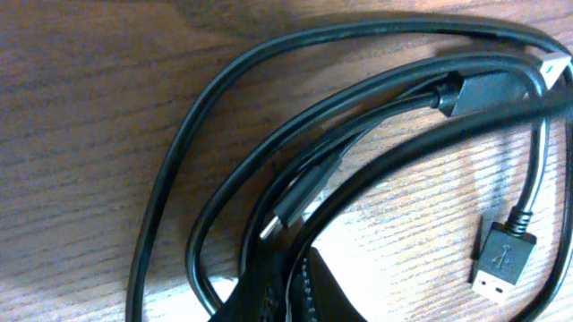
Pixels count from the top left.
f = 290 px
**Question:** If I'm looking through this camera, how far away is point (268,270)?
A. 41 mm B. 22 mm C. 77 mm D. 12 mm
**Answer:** C.

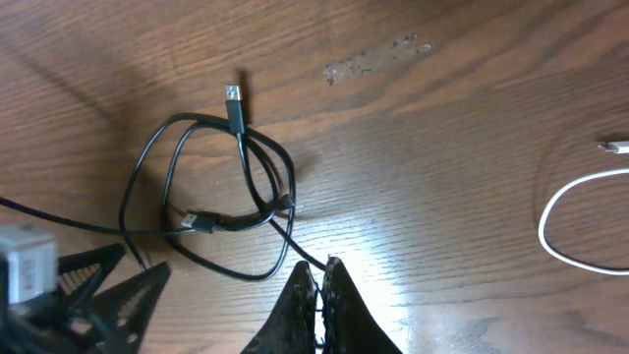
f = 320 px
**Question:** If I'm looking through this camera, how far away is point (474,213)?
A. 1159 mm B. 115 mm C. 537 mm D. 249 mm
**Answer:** D.

